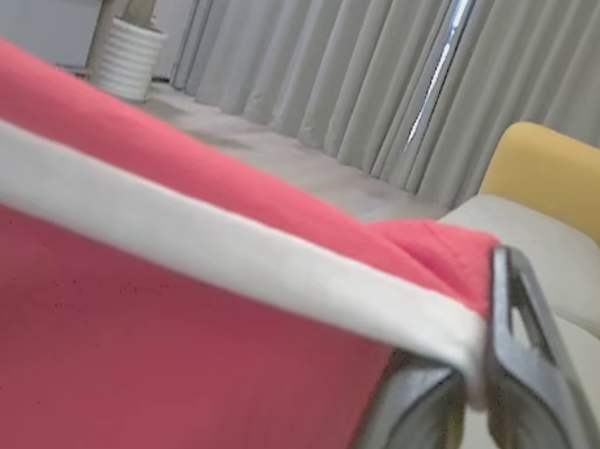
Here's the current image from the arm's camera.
| range to the surface at x=561, y=197 (centimetres) | 242 |
| the surface at x=561, y=197 to the surface at x=476, y=35 straight line (centimetres) | 125 |
| depth to the surface at x=252, y=42 (centimetres) | 379 |
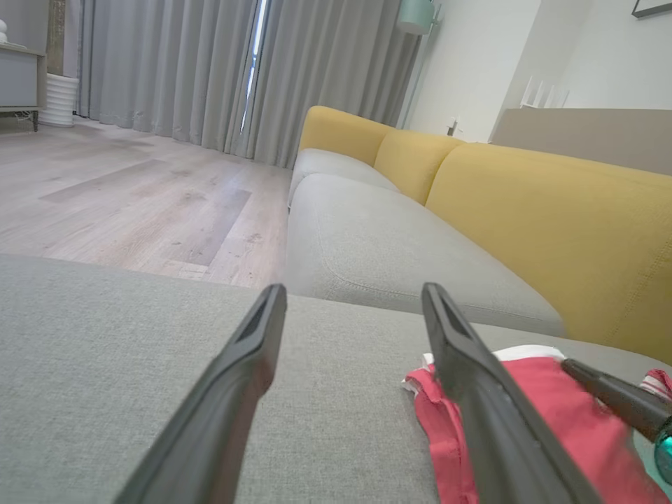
| range to the surface at x=213, y=241 (centimetres) | 140 |
| the surface at x=289, y=458 to the surface at x=243, y=23 straight line (centimetres) | 367 |
| depth to the surface at x=334, y=24 (centimetres) | 314 |
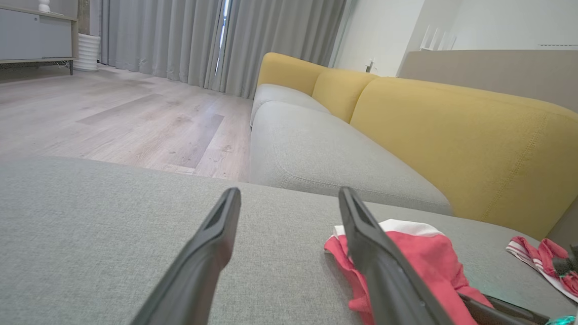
| range to the surface at x=277, y=61 (centimetres) | 265 |
| the surface at x=477, y=52 to the surface at x=495, y=96 straight line (centimetres) | 56 |
| depth to the surface at x=378, y=88 (centimetres) | 144 |
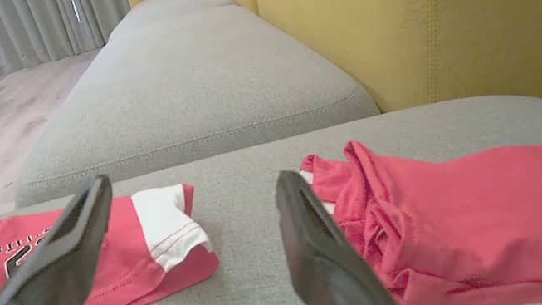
| range to the surface at x=232, y=284 (centimetres) | 24 |
| the surface at x=437, y=263 to the surface at x=300, y=200 straight line (centimetres) | 11 |
| depth to the surface at x=52, y=66 (centimetres) | 303 |
